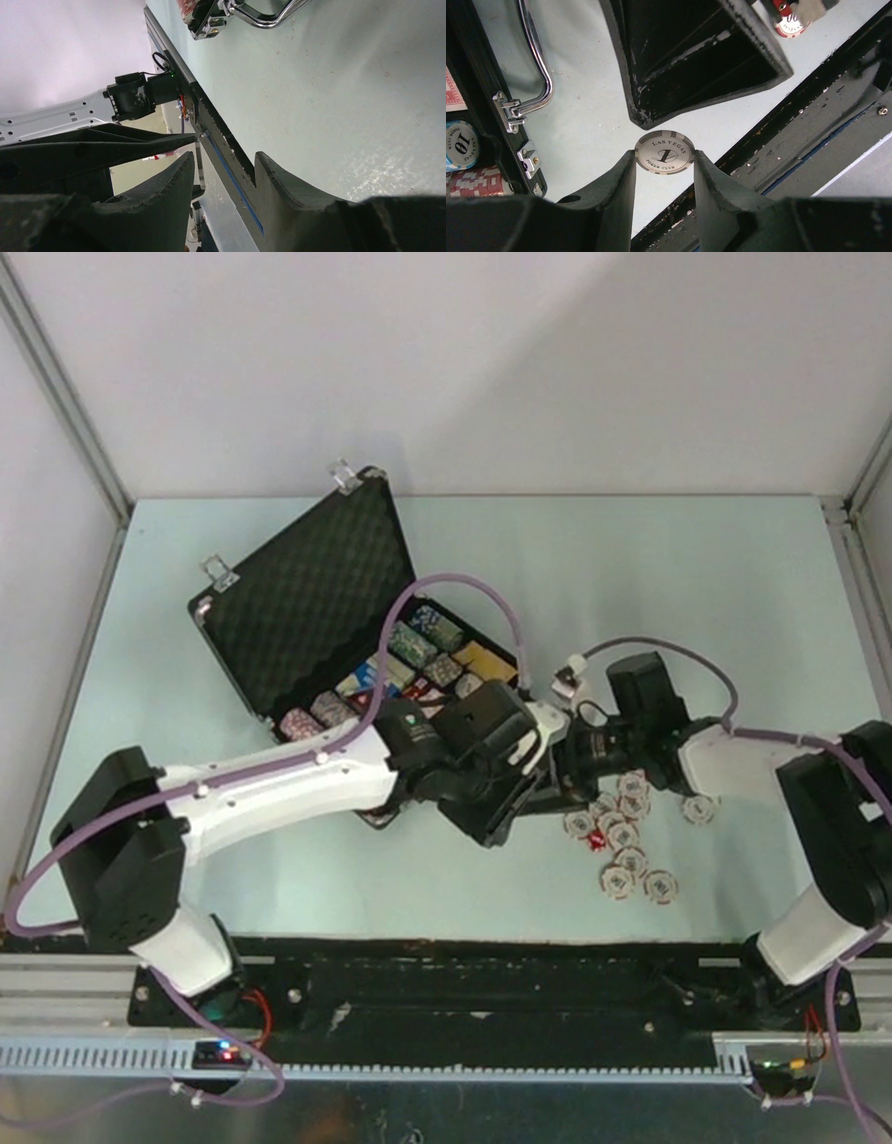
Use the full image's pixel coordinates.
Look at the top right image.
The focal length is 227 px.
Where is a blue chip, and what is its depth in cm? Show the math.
Position in the image: (458, 144)
Edges: (462, 120), (462, 168)
Apparent size = 168 − 120 = 48 px
True size ≈ 3.9 cm
Distance from the camera = focal length × true size / apparent size = 227 × 3.9 / 48 = 18.4 cm
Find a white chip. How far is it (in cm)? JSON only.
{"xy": [665, 151], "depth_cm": 14.5}
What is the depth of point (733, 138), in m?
0.254
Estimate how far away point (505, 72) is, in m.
0.188
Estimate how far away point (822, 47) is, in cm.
22.6
